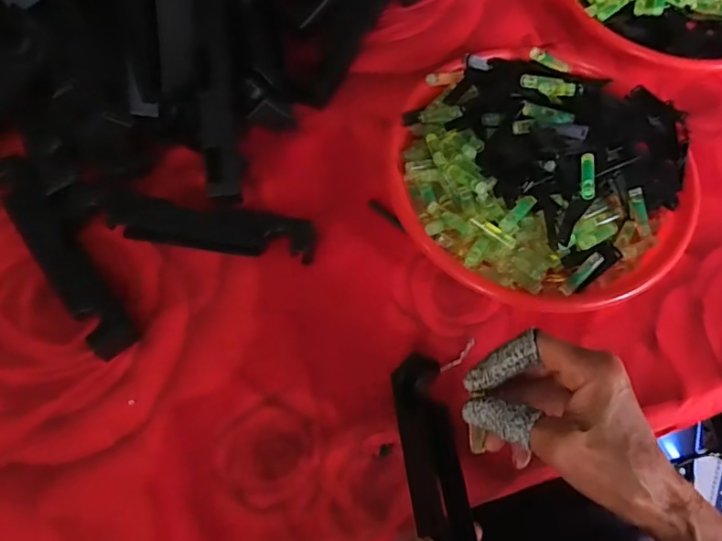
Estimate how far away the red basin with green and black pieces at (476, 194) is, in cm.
45.6
